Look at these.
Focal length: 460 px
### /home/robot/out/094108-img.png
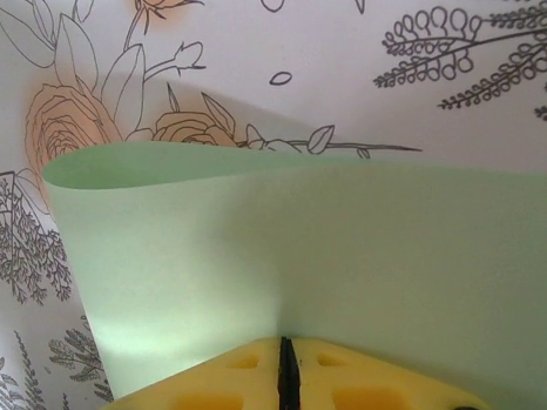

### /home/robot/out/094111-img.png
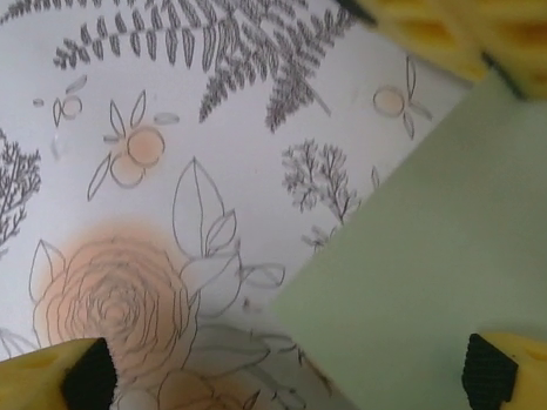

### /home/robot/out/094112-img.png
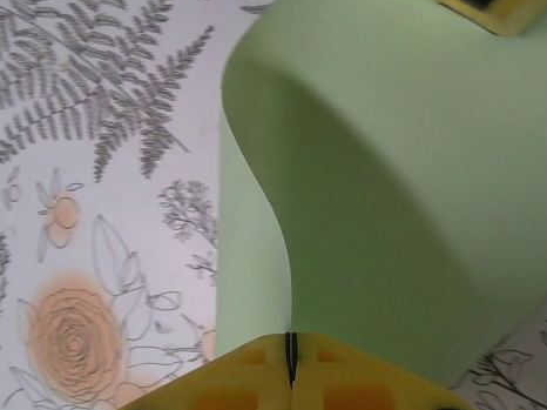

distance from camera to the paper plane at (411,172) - 11.1 centimetres.
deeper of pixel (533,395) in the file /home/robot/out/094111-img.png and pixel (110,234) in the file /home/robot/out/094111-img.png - Pixel (110,234) in the file /home/robot/out/094111-img.png.
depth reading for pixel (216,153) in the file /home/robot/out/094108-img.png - 8.7 centimetres.
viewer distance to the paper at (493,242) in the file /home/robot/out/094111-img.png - 11.3 centimetres.
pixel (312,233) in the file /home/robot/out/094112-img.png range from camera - 12.1 centimetres.
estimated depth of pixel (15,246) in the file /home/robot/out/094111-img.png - 12.5 centimetres.
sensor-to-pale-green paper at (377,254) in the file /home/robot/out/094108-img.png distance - 7.6 centimetres.
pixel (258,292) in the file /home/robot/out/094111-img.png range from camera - 11.9 centimetres.
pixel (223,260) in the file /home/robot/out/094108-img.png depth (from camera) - 9.2 centimetres.
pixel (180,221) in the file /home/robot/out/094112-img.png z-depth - 13.9 centimetres.
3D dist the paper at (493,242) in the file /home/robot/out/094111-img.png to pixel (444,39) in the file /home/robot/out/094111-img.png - 5.6 centimetres.
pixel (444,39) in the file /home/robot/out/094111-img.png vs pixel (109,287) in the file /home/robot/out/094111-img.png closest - Pixel (444,39) in the file /home/robot/out/094111-img.png.
